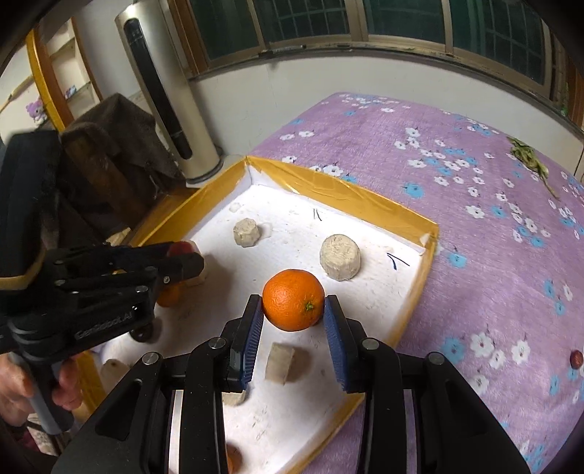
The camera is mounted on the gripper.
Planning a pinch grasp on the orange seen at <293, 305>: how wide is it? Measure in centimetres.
3.2 centimetres
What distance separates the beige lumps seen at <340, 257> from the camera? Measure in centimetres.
16.7 centimetres
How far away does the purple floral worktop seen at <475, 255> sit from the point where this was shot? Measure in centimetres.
16.8 centimetres
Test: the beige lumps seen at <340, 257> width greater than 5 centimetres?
no
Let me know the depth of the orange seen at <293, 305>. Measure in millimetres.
106 millimetres
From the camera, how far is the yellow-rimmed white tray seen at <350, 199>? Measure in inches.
8.1 inches
